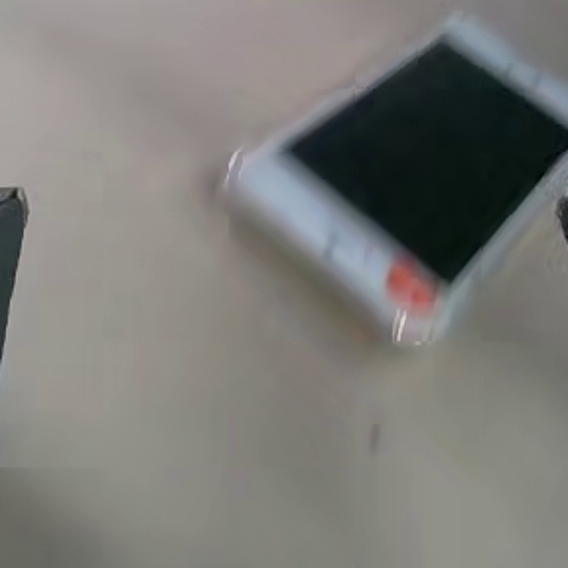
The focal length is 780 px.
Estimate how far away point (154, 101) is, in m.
0.19
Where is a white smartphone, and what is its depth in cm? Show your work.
Position in the image: (407, 184)
Opposite edges: (338, 93), (513, 240)
Span in pixels = sqrt((513 - 338)^2 + (240 - 93)^2) = 229 px
Actual span: about 5.8 cm
Distance = focal length * actual span / span in pixels = 780 * 5.8 / 229 = 19.8 cm
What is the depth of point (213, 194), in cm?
17.7
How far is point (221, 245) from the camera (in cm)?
16.8
